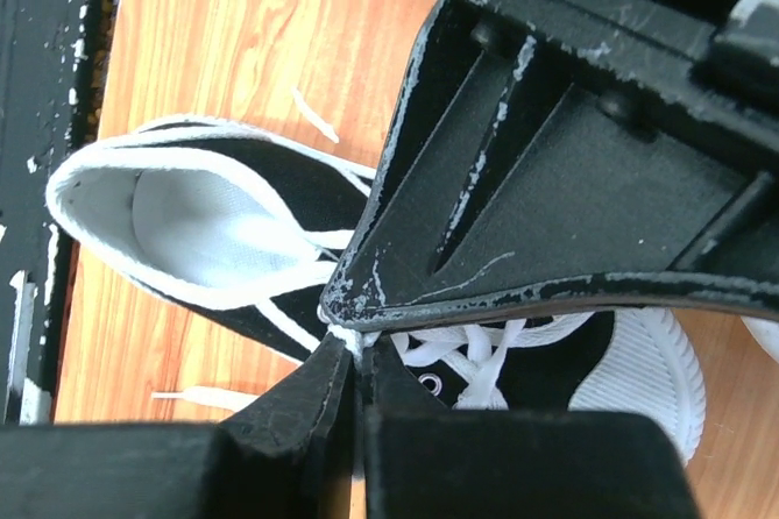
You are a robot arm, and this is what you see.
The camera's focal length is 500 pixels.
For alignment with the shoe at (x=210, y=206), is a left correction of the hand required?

Yep.

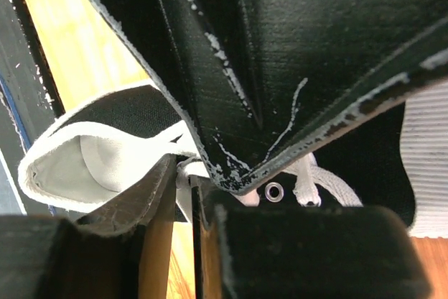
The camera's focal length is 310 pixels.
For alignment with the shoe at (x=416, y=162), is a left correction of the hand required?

Nope.

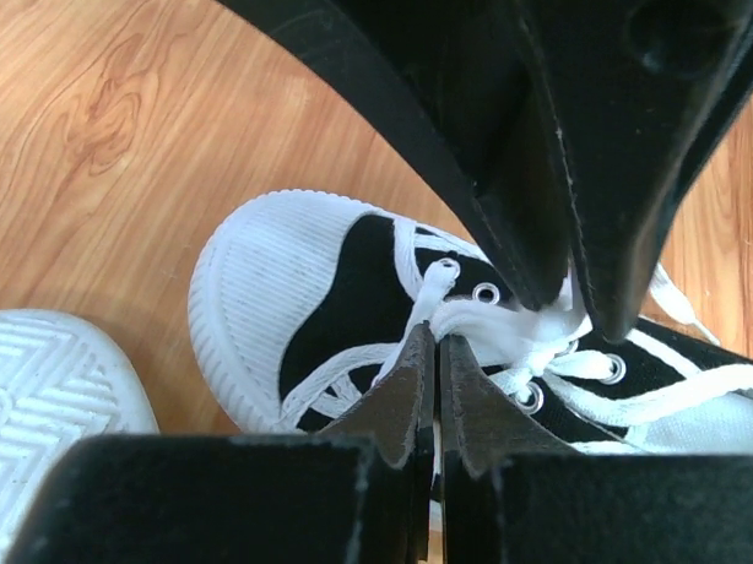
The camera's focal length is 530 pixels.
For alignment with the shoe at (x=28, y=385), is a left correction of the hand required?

Yep.

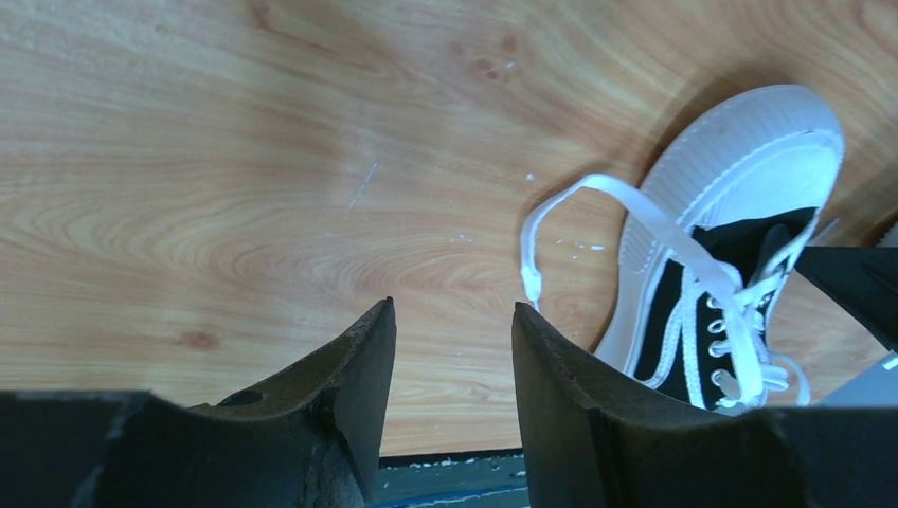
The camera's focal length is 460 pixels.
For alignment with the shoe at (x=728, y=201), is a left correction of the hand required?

Nope.

